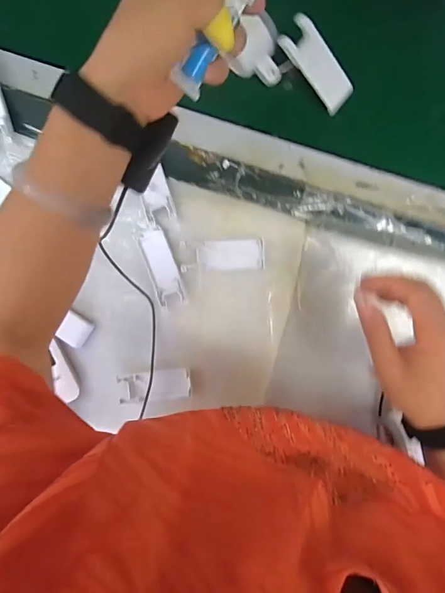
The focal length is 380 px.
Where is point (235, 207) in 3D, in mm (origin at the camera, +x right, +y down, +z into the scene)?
(17, -115, 492)

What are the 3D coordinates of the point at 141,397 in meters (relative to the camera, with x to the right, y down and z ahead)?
(-0.107, 0.133, 0.502)

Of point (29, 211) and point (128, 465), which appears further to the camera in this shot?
point (29, 211)

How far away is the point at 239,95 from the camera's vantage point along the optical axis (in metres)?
0.48

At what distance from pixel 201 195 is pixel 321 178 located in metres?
0.16

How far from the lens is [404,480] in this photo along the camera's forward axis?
269 mm

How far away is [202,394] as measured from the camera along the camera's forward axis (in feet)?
1.62

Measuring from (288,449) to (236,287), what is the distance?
247 mm

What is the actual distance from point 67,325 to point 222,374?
216 millimetres

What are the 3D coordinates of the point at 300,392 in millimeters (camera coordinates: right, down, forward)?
(101, 125, 494)

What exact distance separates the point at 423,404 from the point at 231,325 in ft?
0.81

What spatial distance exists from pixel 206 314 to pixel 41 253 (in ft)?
0.83

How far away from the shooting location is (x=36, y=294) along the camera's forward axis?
28.6cm

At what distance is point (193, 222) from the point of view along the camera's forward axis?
484mm

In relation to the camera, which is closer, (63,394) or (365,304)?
(365,304)

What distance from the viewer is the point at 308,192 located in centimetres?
48.3

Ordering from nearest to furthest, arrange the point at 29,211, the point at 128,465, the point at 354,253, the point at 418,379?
the point at 128,465, the point at 29,211, the point at 418,379, the point at 354,253

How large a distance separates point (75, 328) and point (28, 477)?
0.35 m

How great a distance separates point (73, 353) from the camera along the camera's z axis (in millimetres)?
516

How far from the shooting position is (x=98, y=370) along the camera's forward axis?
51.3 cm

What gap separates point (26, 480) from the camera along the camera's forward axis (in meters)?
0.17

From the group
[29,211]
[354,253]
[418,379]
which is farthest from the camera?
[354,253]

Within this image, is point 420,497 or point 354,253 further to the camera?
point 354,253
